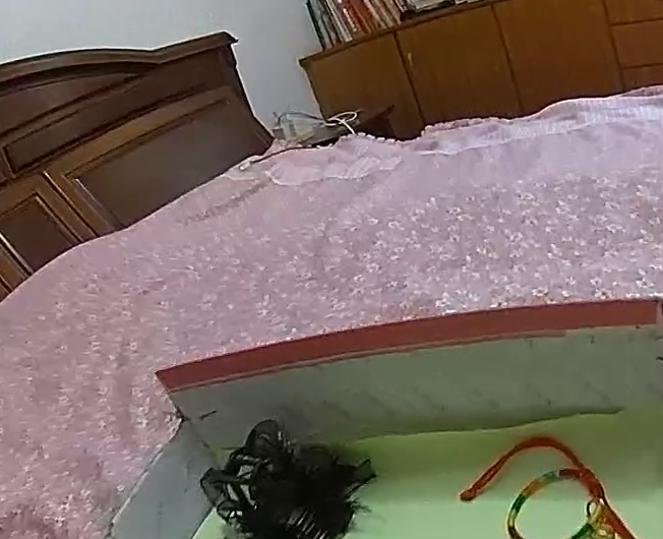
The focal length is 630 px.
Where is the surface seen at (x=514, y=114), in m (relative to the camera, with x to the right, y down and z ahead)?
(0.616, -0.580, 2.153)

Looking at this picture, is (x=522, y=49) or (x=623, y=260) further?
(x=522, y=49)

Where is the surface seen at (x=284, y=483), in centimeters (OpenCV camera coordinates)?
(-2.5, 10.1, 29.1)

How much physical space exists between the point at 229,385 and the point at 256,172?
104.1cm

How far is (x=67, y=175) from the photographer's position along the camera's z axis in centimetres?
135.1

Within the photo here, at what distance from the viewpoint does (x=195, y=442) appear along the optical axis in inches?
14.26

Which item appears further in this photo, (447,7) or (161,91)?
(447,7)

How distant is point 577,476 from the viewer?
0.25m

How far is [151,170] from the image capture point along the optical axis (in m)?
1.54

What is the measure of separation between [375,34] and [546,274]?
2061 millimetres

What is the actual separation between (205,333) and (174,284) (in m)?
0.17

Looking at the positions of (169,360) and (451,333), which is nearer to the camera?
(451,333)

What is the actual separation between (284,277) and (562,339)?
40.8 cm

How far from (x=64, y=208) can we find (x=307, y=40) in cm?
152.1

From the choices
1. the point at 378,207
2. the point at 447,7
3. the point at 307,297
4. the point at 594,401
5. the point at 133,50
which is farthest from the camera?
the point at 447,7

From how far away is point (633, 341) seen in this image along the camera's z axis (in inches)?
8.97

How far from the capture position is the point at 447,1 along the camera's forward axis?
2260 mm

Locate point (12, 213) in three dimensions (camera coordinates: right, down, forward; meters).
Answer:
(-0.678, -0.161, 1.205)

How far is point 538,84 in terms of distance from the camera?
207.1 centimetres

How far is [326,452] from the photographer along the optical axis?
0.30m

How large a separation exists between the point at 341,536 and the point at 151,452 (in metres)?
0.23

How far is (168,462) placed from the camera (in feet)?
1.12

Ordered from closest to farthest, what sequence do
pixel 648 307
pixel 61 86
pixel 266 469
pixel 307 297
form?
pixel 648 307, pixel 266 469, pixel 307 297, pixel 61 86
